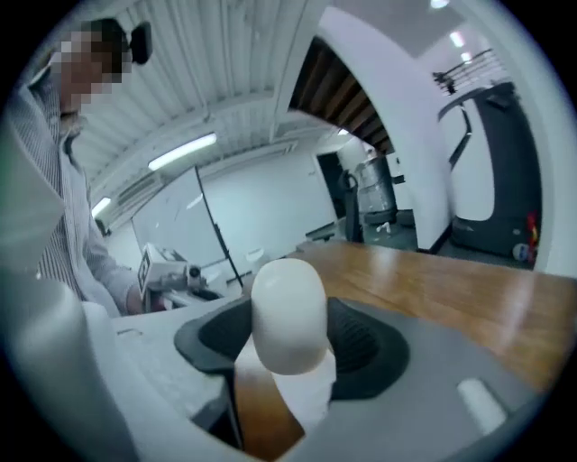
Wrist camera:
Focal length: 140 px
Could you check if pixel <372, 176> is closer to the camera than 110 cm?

No.

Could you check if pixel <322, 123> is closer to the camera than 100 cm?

No.

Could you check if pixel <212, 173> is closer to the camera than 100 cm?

No.

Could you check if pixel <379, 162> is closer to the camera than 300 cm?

Yes.

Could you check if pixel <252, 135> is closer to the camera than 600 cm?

Yes.

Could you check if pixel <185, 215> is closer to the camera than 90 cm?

No.

